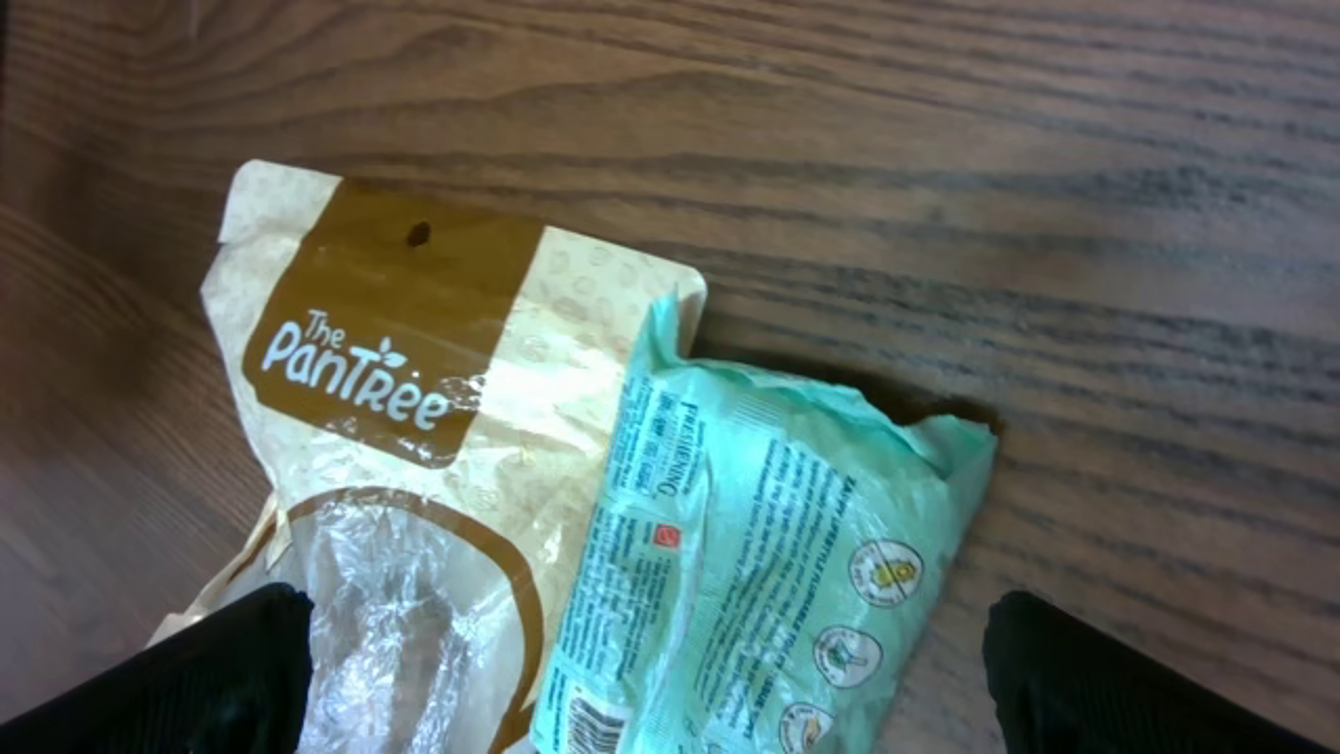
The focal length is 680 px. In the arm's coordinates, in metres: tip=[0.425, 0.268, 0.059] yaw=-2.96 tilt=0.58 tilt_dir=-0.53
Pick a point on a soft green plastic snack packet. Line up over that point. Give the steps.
Soft green plastic snack packet: at (788, 505)
Going straight down, the gripper lands at: (759, 542)
Offset right in the image ≈ 0.007 m
Offset up in the image ≈ 0.009 m
Image right, in the arm's axes = (cos(yaw), sin(yaw)) = (cos(-2.96), sin(-2.96)) = (-0.984, -0.181)
Image up, in the arm's axes = (-sin(yaw), cos(yaw)) = (0.181, -0.984)
Move = offset right · image right + offset up · image up = 0.007 · (-0.984, -0.181) + 0.009 · (0.181, -0.984) = (-0.005, -0.010) m
New position = tip + move = (0.425, 0.268) + (-0.005, -0.010) = (0.420, 0.258) m
Length of the move = √((-0.005)² + (-0.010)²) = 0.011 m
Lined up to begin with (within 0.02 m)? 0.011 < 0.02, so yes
